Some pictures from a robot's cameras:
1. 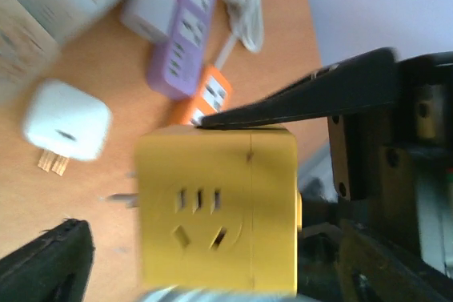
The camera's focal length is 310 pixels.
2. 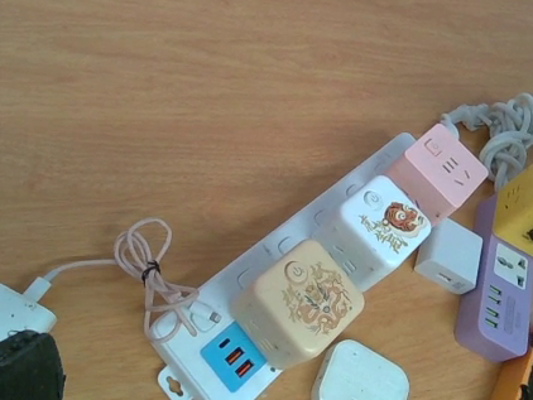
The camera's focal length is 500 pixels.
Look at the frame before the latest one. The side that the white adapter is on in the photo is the left.
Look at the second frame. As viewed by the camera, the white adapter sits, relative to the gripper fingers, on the right.
